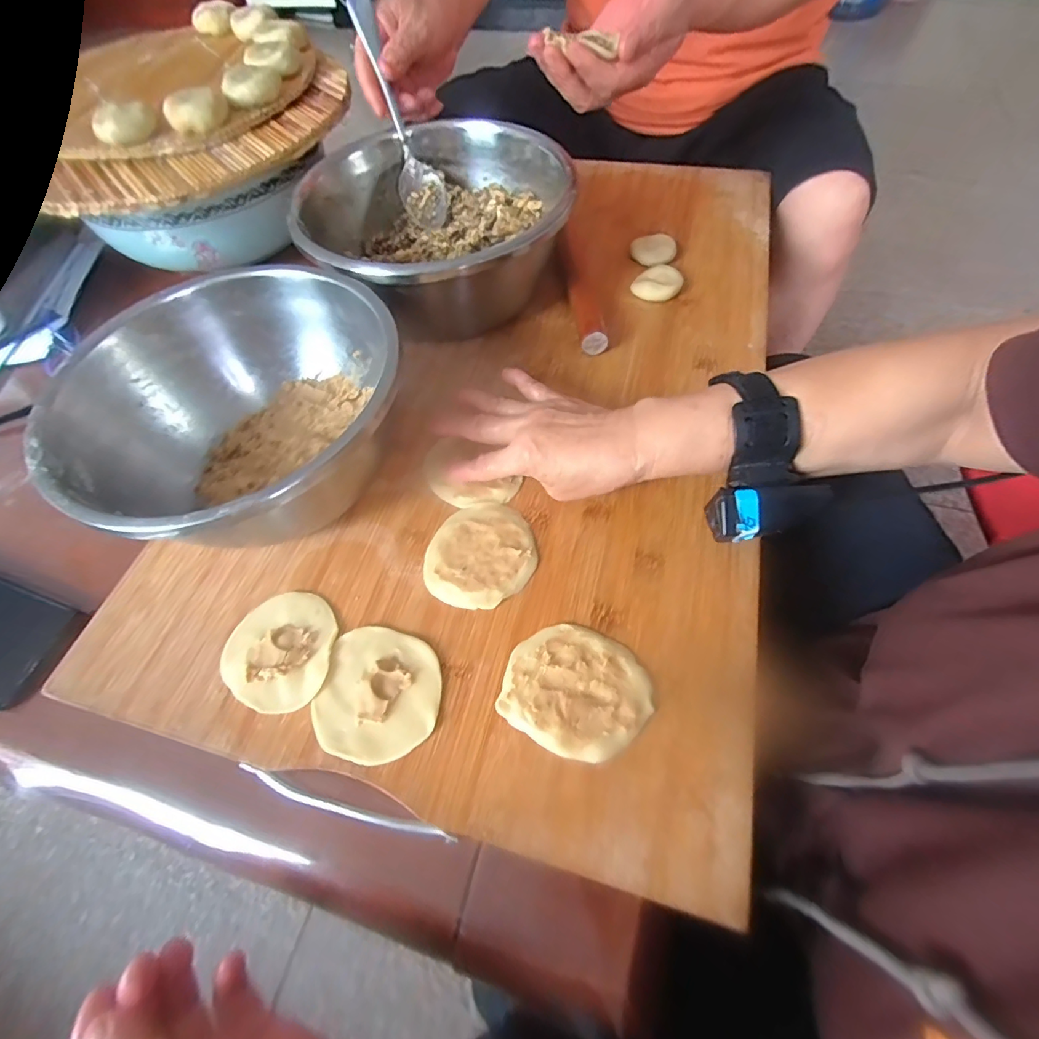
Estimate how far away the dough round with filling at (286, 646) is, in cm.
31.9
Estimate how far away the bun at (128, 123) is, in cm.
43.9
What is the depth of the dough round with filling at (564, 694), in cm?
29.7
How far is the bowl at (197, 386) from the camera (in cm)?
36.2
